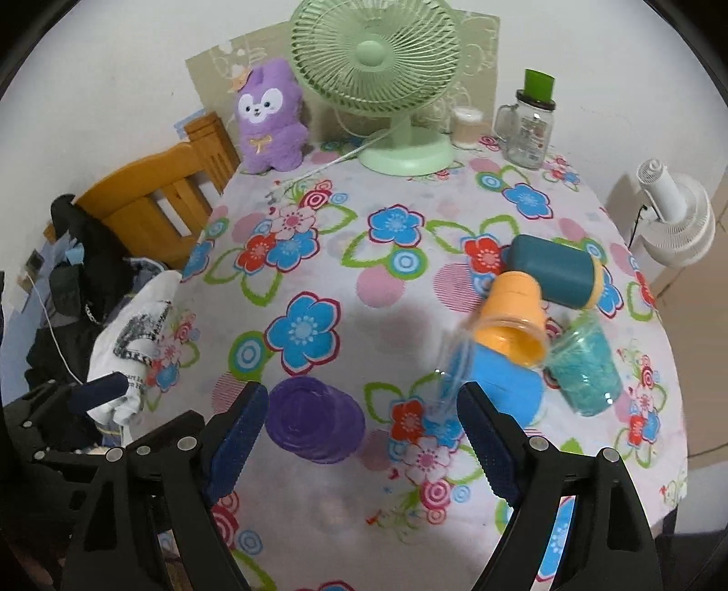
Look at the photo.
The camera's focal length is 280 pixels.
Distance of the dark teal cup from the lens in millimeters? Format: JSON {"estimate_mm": 232}
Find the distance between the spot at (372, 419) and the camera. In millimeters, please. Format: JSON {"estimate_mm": 237}
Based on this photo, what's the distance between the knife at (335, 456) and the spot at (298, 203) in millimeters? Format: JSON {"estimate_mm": null}
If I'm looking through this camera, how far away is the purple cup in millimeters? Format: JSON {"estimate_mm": 167}
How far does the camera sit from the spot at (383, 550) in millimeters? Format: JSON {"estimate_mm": 174}
